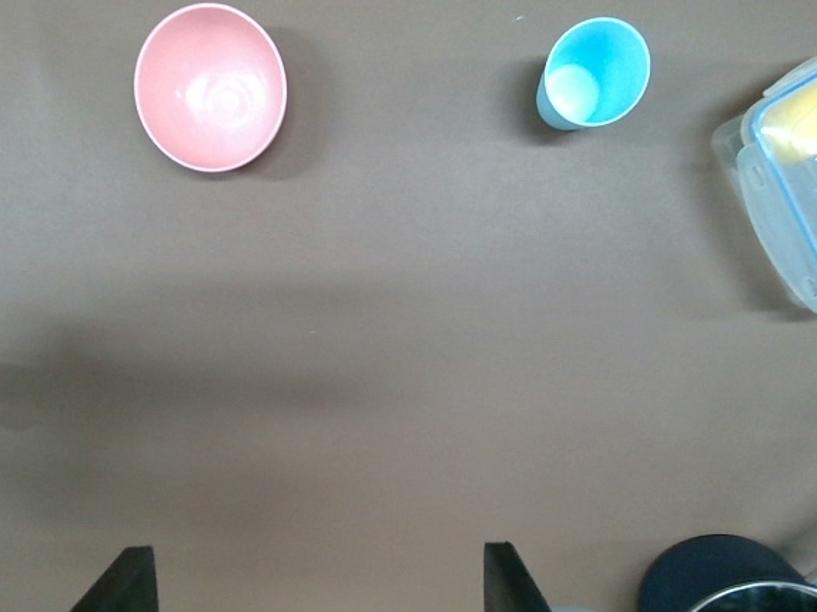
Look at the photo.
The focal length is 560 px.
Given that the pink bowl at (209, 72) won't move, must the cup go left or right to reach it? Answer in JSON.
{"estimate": "left"}

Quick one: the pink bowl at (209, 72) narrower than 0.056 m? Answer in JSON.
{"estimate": false}

